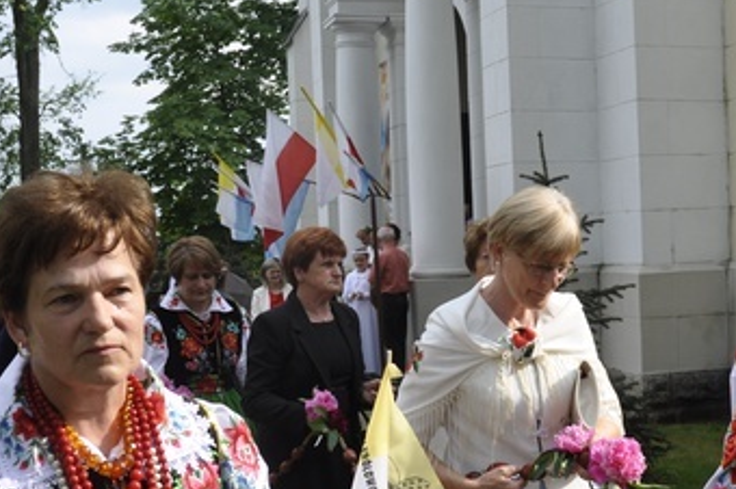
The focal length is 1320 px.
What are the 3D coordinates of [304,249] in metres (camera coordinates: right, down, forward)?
(-0.30, 0.03, 6.28)

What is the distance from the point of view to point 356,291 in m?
15.2

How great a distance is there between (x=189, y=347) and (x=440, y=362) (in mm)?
3454

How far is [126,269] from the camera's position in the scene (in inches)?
94.7

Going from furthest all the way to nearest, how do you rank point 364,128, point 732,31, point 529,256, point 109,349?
point 364,128 → point 732,31 → point 529,256 → point 109,349

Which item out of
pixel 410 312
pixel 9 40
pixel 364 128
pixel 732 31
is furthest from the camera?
pixel 9 40

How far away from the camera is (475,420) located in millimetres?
4254

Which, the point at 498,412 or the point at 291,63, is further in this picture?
the point at 291,63

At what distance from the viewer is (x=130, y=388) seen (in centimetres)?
250

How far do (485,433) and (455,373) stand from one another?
8.6 inches

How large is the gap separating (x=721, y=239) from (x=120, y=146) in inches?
1012

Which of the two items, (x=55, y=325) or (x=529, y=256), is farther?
(x=529, y=256)

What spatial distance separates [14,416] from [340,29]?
18.5 metres

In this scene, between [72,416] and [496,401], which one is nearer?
[72,416]

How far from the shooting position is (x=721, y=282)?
12819 millimetres

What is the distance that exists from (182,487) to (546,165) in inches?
397

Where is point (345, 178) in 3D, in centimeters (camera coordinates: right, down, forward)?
(-16, -48, 973)

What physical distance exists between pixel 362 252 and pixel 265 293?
2.84 metres

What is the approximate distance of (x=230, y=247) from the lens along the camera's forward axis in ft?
124

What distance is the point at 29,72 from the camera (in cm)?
2707

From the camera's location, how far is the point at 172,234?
37006mm

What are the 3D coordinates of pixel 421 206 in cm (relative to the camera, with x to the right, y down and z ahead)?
(64, -45, 1582)

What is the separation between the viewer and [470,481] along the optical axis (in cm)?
416
